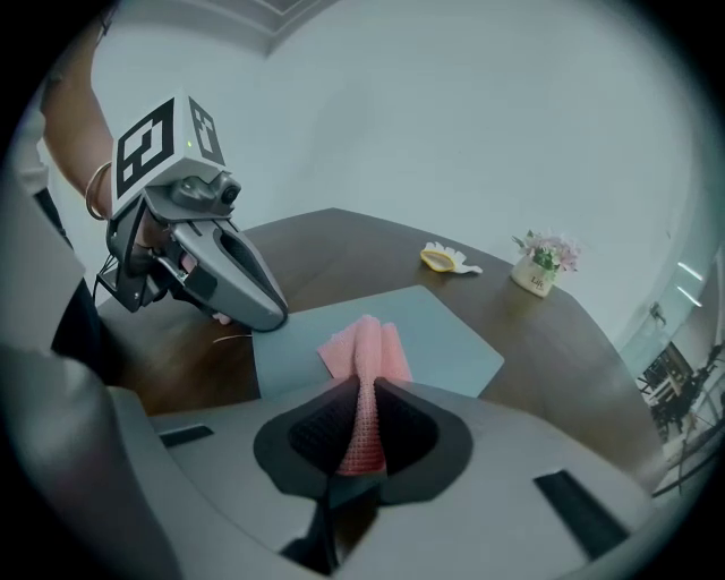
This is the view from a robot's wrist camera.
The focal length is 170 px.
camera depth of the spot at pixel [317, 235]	40.6 cm.
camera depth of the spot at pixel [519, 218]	50.8 cm.
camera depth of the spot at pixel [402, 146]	53.3 cm.
